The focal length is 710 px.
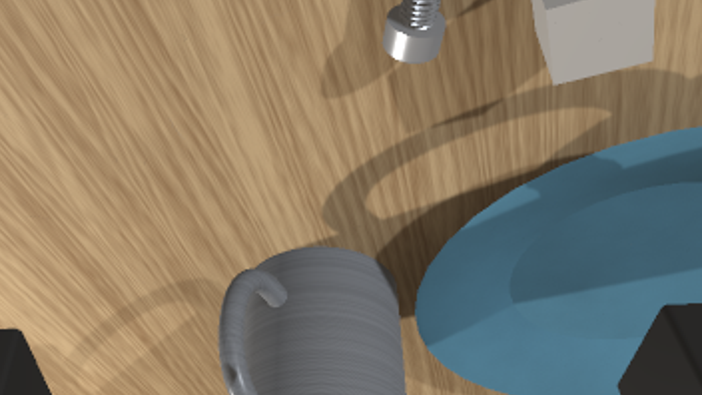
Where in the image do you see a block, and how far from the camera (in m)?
[593, 6], 0.203 m

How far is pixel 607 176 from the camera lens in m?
0.279

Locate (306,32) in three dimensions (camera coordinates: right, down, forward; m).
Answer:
(-0.015, -0.055, 0.238)

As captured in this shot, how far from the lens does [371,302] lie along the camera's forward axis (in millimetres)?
316

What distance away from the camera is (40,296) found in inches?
13.79

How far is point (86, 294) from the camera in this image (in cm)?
35.0

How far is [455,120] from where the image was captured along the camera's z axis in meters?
0.271

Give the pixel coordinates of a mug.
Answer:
[318,390]

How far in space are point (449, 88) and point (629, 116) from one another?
7.0 cm

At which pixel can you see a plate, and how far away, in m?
[679, 234], 0.321 m

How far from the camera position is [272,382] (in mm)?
286

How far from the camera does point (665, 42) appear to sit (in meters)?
0.249

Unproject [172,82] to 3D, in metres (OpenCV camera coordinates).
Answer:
(-0.065, -0.041, 0.251)

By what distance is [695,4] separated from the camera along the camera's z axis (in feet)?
0.781
